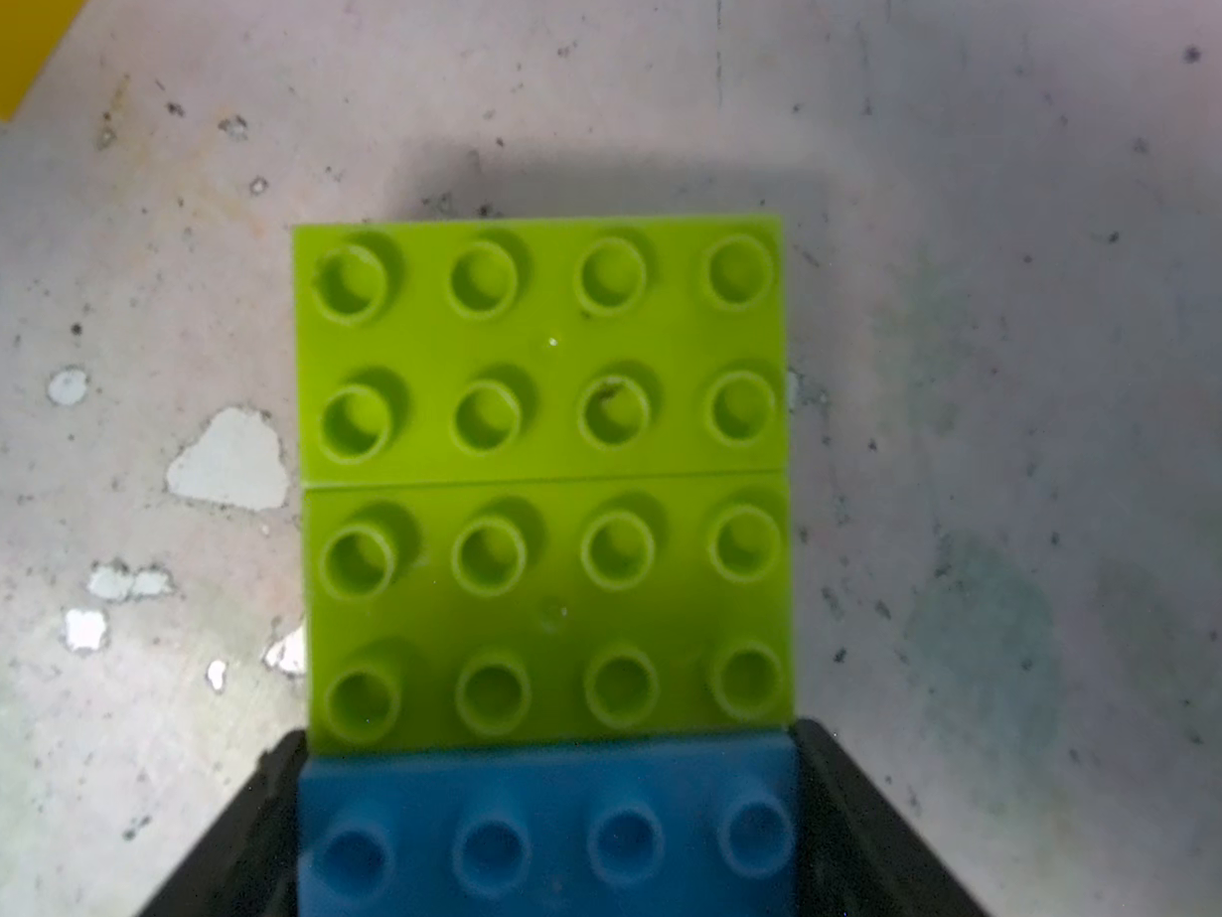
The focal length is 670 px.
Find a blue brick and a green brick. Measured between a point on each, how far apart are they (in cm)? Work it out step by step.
Blue brick: at (397, 885), depth ≈ 7.6 cm
Green brick: at (497, 591), depth ≈ 7.5 cm
Offset across the image ≈ 3.3 cm
Depth offset = 7.6 − 7.5 = 0.1 cm
Straight-line distance = √(offset across the image² + depth offset²) = √(3.3² + 0.1²) = 3.3 cm
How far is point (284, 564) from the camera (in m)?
0.112
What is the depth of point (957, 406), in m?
0.118
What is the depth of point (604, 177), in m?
0.115
